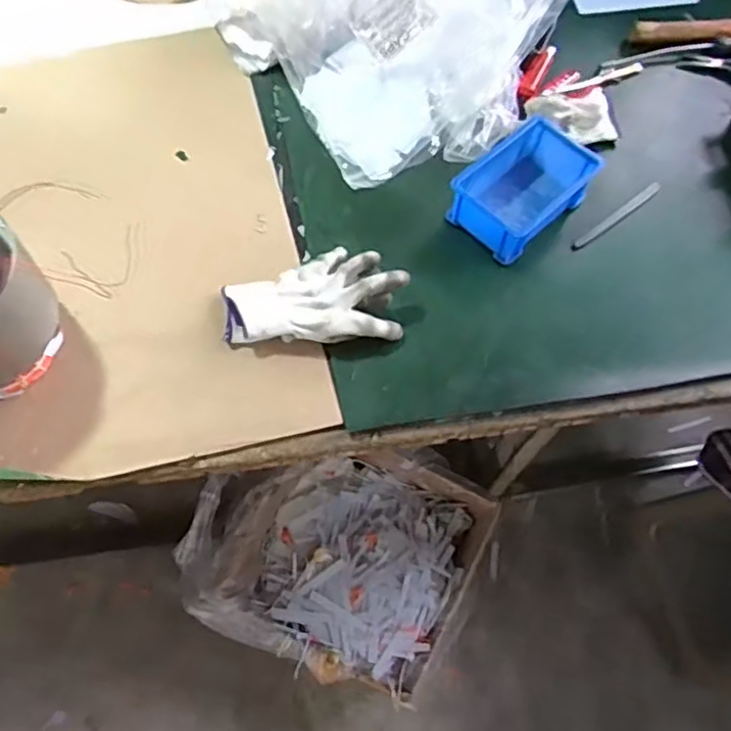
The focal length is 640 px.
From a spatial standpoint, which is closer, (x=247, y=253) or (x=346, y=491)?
(x=247, y=253)

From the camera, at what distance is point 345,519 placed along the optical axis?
1101 mm

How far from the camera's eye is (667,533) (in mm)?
1139

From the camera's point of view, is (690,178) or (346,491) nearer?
(690,178)

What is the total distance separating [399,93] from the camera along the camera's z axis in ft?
2.48

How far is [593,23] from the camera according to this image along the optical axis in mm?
841

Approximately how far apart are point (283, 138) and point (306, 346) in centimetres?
27.0

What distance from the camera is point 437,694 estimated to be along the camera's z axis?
1.17 m

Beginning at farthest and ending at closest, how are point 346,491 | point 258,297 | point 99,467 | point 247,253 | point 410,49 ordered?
1. point 346,491
2. point 410,49
3. point 247,253
4. point 258,297
5. point 99,467

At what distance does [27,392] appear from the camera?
1.941 ft

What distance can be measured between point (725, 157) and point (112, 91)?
72.2 cm

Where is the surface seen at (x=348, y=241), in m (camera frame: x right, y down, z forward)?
(-0.019, -0.132, 0.688)

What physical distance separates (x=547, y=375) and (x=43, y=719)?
43.94 inches

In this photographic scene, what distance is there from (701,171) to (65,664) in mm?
1287

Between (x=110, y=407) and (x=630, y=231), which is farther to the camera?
(x=630, y=231)

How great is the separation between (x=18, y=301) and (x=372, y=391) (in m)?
0.33

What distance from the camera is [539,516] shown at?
1446 millimetres

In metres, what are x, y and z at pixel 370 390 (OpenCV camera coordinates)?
(0.004, 0.025, 0.619)

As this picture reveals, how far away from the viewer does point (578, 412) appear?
24.49 inches

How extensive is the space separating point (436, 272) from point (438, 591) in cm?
60.0

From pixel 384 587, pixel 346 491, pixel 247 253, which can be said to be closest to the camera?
pixel 247 253

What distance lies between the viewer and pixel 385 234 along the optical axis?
0.69m

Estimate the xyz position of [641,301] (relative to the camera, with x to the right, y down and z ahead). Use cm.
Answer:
(27.5, -6.3, 65.2)
